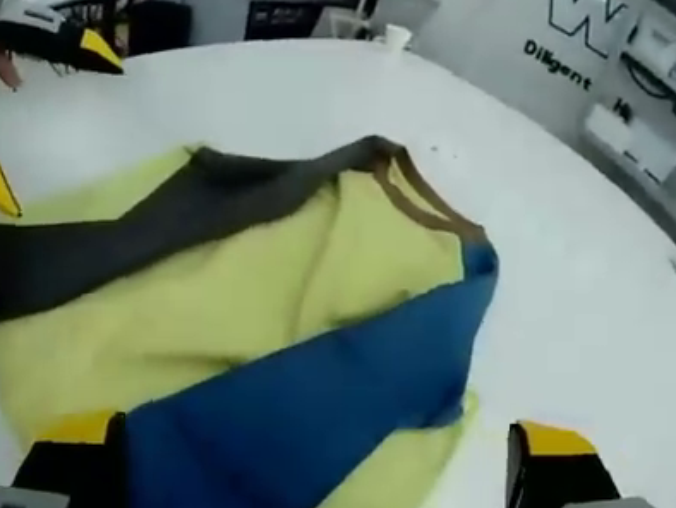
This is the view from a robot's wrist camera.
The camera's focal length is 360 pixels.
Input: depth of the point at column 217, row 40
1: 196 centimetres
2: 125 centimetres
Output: 1: 196 centimetres
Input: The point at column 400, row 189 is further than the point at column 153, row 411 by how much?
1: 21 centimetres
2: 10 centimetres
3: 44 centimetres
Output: 1: 21 centimetres
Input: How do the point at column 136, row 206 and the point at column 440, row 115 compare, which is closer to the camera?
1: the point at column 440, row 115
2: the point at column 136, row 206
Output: 2: the point at column 136, row 206
